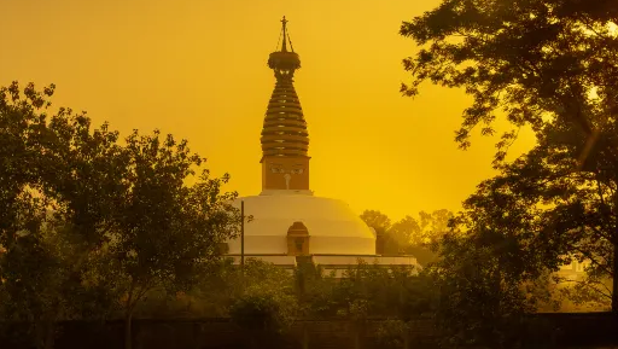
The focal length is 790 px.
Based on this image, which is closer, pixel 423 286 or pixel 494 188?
pixel 494 188

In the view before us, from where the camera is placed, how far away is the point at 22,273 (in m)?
26.5

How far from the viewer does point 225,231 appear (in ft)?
101

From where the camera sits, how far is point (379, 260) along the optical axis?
57263mm

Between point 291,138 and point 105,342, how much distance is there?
42.9 metres

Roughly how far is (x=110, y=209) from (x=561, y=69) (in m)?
16.4

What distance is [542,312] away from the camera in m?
34.0

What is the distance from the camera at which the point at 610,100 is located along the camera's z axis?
1918 cm

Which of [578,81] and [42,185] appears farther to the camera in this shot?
[42,185]

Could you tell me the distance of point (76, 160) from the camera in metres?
28.2

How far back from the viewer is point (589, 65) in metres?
19.0

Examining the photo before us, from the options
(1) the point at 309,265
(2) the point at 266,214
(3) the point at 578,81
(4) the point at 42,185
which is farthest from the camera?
(2) the point at 266,214

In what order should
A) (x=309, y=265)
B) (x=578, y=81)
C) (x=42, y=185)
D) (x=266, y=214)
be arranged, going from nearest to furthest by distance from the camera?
(x=578, y=81), (x=42, y=185), (x=309, y=265), (x=266, y=214)

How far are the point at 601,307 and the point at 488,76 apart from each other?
25.2 meters

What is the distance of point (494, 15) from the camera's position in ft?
64.5

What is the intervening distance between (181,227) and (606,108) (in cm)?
1592

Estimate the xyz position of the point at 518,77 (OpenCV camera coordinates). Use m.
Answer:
(5.48, -2.53, 20.22)

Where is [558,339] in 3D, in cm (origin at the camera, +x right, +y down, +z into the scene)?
(985, 655, 3065)

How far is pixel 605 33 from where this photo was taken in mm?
18906

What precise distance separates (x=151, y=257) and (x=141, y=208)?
181 cm

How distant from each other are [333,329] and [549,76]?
589 inches

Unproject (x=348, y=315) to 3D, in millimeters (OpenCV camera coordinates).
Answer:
(1629, 5826, 32564)

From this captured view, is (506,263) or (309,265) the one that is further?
(309,265)
